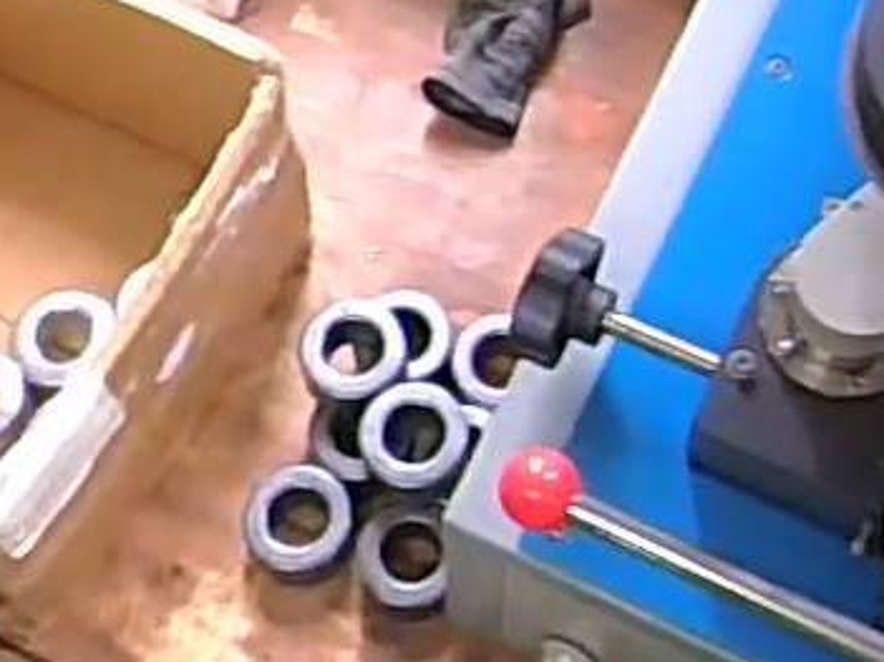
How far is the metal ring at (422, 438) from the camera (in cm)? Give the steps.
Edge pixels: (356, 436), (474, 436)
Real span ≈ 6.6 cm
Apparent span = 474 - 356 = 118 px
Focal length ≈ 1560 px
Depth = focal length × real span / apparent span = 1560 × 6.6 / 118 = 87.3 cm
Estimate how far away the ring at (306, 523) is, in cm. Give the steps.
Edge pixels: (299, 463), (299, 583)
Real span ≈ 7.0 cm
Apparent span = 583 - 463 = 120 px
Depth = focal length × real span / apparent span = 1560 × 7.0 / 120 = 91.0 cm
